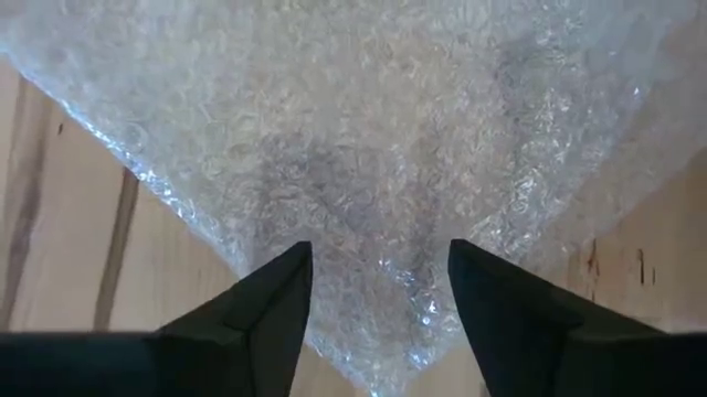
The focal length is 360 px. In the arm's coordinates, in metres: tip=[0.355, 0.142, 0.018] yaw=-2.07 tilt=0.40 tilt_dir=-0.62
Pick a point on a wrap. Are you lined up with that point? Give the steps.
Wrap: pixel (379, 253)
Going straight down, the gripper lands at: (378, 251)
Gap right in the image ≈ 0.000 m
Gap up in the image ≈ -0.001 m
Image right, in the arm's axes = (cos(yaw), sin(yaw)) = (cos(-2.07), sin(-2.07)) = (-0.479, -0.878)
Image up, in the arm's axes = (-sin(yaw), cos(yaw)) = (0.878, -0.479)
Move = gap right × image right + gap up × image up = 0.000 × (-0.479, -0.878) + (-0.001) × (0.878, -0.479) = (-0.001, 0.000) m
Goal = tip + move = (0.355, 0.142) + (-0.001, 0.000) = (0.354, 0.142) m
Length of the move = √((-0.001)² + 0.000²) = 0.001 m
Lined up (within 0.02 m)? 0.001 < 0.02, so yes
